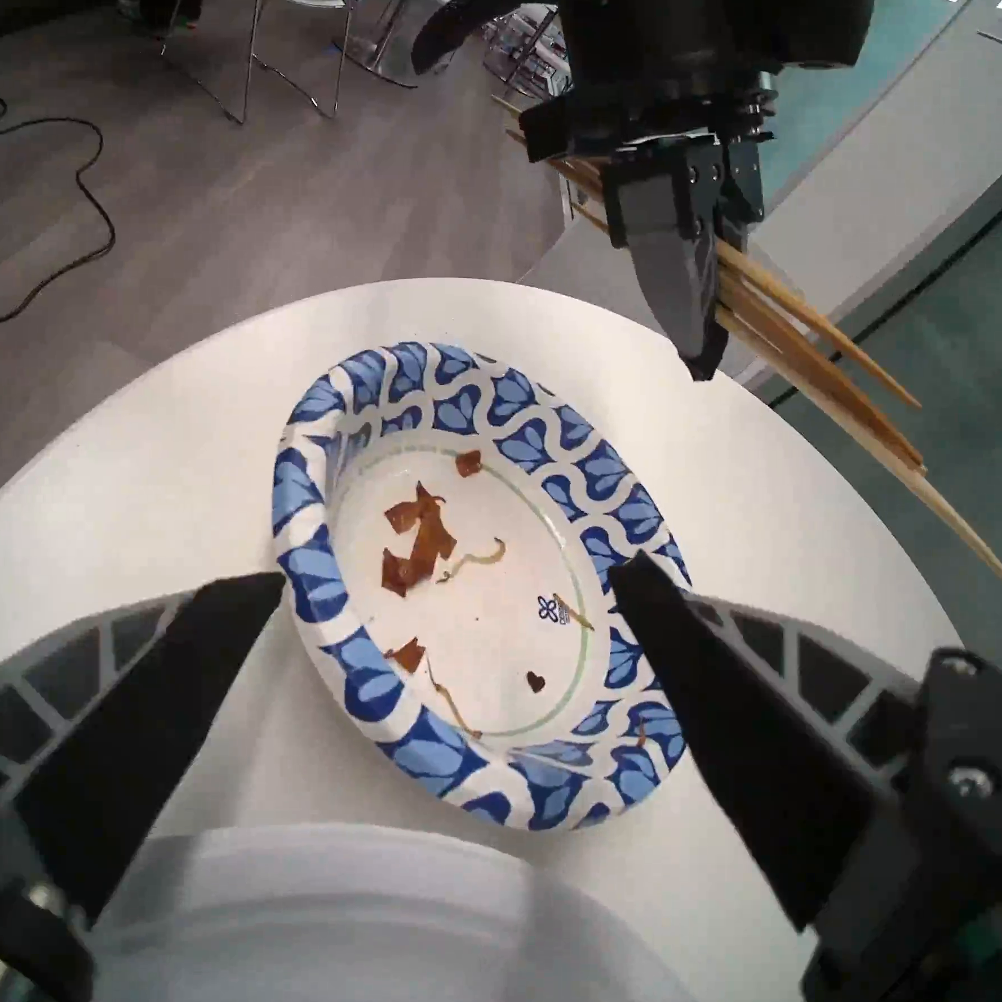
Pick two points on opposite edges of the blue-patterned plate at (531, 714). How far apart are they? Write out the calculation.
Real size ≈ 16.7 cm
Opposite edges: (332, 369), (638, 801)
Size in the image = √((638 − 332)² + (801 − 369)²) = 529 px
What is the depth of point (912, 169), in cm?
93.5
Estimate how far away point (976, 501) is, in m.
0.685
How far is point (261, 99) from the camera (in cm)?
207.1
